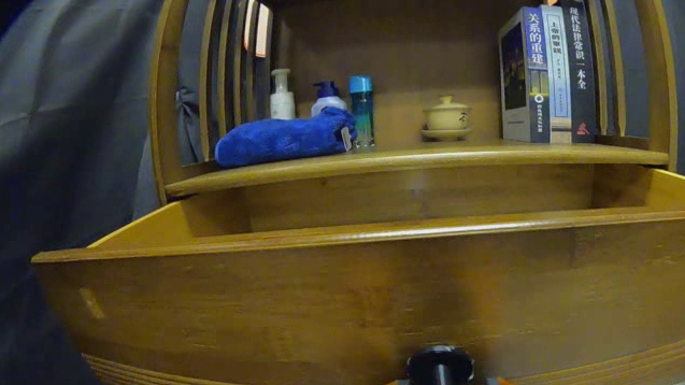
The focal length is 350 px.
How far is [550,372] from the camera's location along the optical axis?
0.12 metres

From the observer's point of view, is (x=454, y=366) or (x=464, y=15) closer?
(x=454, y=366)

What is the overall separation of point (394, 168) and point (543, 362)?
251 millimetres

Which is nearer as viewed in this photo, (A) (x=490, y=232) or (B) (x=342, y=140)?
(A) (x=490, y=232)

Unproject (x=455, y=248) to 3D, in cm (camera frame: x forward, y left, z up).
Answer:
(11.6, -3.9, -2.2)

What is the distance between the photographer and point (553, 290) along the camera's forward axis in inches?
4.38

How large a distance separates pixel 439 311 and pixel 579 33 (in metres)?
0.57

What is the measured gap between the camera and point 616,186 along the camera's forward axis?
347 mm

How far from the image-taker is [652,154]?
0.28 m

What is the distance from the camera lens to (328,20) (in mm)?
722

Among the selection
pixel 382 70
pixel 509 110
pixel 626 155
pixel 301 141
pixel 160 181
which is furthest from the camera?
pixel 382 70

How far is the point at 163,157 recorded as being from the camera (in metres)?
0.39

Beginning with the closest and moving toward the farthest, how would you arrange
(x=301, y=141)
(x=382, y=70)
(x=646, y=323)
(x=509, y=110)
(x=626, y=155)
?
(x=646, y=323) < (x=626, y=155) < (x=301, y=141) < (x=509, y=110) < (x=382, y=70)

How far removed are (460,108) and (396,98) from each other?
0.17m

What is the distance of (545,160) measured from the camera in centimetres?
30.6

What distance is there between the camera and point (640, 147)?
12.89 inches

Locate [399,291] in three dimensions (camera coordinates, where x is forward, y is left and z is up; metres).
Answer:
(0.123, -0.020, -0.042)

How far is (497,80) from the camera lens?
669 mm

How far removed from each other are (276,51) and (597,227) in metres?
0.80

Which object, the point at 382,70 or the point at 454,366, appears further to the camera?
the point at 382,70

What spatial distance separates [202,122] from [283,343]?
1.457ft

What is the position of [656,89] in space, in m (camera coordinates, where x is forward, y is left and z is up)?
(0.279, -0.348, 0.166)

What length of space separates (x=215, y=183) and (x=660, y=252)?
1.293 ft
